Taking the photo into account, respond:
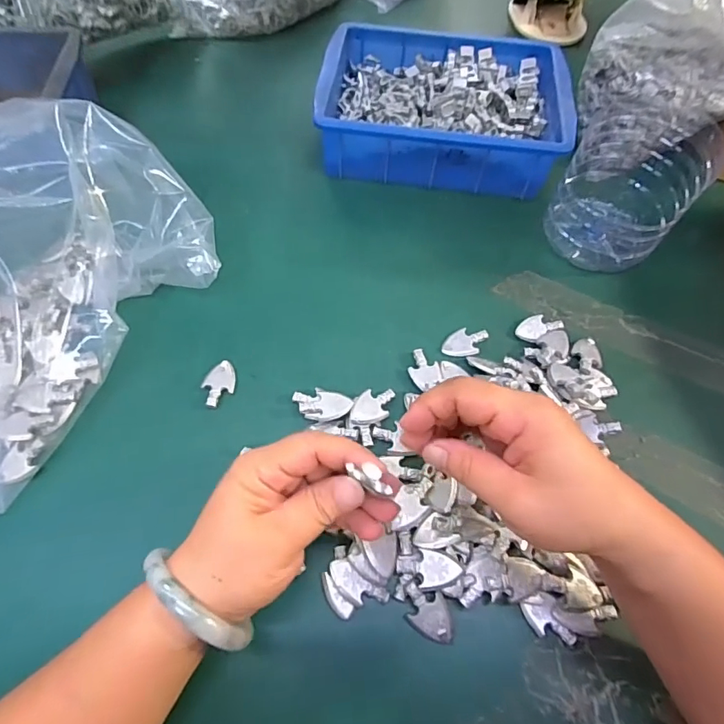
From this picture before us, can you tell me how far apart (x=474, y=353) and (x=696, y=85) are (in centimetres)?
35.4

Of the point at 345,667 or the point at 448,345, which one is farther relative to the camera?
the point at 448,345

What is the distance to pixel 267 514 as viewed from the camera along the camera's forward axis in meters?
0.239

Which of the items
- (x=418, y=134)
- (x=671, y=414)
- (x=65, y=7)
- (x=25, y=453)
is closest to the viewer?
(x=25, y=453)

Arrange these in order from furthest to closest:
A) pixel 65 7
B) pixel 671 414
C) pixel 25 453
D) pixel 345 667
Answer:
pixel 65 7 > pixel 671 414 > pixel 25 453 > pixel 345 667

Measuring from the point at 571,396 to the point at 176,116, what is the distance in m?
0.513

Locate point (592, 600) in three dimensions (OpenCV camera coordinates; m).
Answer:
(0.142, 0.145, 0.304)

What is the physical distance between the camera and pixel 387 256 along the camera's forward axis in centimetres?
43.7

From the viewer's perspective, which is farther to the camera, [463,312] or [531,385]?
[463,312]

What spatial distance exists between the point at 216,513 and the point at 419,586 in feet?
0.463

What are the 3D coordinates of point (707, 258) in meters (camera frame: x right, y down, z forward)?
(0.334, -0.103, 0.452)

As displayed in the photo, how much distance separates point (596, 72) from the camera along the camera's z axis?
466mm

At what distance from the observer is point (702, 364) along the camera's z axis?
0.403 metres

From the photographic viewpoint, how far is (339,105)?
0.477 m

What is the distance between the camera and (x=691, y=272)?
445mm

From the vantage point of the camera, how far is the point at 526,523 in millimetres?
226

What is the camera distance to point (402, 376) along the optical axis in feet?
1.249

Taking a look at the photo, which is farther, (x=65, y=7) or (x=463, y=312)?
(x=65, y=7)

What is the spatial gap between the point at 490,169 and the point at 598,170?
138 mm

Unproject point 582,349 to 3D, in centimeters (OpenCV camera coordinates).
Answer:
(18.4, -1.3, 39.3)

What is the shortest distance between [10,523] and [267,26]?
621mm

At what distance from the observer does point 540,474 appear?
0.727ft

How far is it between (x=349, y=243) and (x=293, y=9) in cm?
37.8
